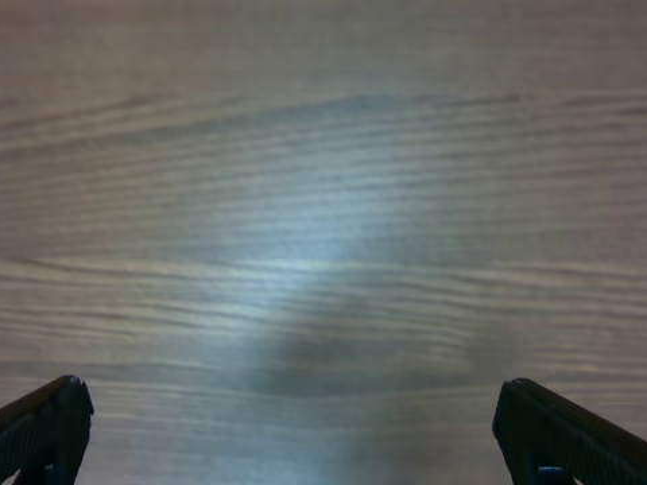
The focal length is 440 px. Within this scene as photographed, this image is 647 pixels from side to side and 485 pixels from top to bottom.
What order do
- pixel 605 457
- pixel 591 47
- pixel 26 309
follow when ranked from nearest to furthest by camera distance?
pixel 605 457
pixel 26 309
pixel 591 47

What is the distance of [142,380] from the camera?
29.2 centimetres

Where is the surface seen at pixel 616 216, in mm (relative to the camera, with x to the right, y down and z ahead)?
(198, -18, 309)

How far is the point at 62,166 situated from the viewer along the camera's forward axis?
30.4cm

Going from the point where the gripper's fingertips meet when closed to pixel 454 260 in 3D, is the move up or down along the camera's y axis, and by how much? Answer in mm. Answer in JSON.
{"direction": "up", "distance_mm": 22}

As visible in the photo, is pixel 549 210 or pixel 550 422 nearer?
pixel 550 422

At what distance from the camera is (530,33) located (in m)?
0.320

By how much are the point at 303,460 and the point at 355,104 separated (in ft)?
0.808

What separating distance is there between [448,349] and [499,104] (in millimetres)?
174

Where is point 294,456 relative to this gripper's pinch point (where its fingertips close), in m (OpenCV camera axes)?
(-0.013, 0.108, 0.195)

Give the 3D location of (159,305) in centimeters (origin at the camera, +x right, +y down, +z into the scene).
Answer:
(-11.4, 4.4, 29.6)

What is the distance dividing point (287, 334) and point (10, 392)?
19.9 cm

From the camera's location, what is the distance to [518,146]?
312 millimetres

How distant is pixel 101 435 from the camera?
28.7 cm

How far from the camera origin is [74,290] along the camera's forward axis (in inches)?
11.65

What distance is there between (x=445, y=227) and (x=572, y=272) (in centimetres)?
8.9

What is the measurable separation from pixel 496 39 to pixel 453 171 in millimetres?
102

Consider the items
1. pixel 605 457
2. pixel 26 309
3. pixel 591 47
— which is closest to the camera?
pixel 605 457

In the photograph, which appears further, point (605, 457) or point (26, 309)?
point (26, 309)

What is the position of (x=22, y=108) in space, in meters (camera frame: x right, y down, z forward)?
(-0.224, -0.100, 0.308)

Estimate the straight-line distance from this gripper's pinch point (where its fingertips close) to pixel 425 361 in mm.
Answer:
220

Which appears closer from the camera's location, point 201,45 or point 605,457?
point 605,457

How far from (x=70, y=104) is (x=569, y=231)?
366 mm

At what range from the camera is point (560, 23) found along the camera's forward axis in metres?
0.321

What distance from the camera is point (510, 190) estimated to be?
1.014ft

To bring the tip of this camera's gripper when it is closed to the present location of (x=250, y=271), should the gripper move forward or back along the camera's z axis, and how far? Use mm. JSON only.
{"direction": "forward", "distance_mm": 206}

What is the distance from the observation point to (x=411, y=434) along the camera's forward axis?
292 millimetres
